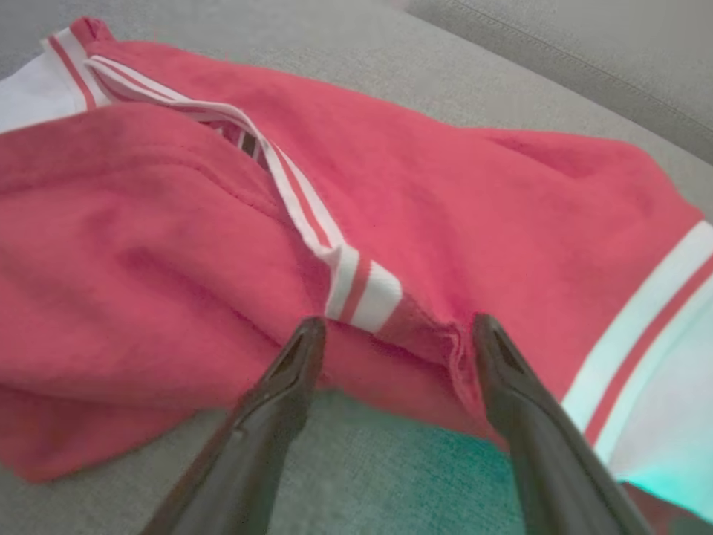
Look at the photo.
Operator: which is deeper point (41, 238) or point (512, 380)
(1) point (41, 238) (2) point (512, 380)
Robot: (1) point (41, 238)
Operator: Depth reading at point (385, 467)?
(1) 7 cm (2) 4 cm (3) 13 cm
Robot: (3) 13 cm
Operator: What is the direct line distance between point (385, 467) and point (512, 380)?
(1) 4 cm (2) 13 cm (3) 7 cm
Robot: (3) 7 cm
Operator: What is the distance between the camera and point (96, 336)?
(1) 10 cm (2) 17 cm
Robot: (1) 10 cm
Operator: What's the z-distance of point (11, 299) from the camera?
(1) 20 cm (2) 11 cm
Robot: (2) 11 cm
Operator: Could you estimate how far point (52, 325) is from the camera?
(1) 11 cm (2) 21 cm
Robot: (1) 11 cm
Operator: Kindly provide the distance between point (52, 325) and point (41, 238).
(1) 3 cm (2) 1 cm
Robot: (1) 3 cm
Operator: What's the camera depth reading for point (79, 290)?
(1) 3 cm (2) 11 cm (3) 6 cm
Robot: (2) 11 cm
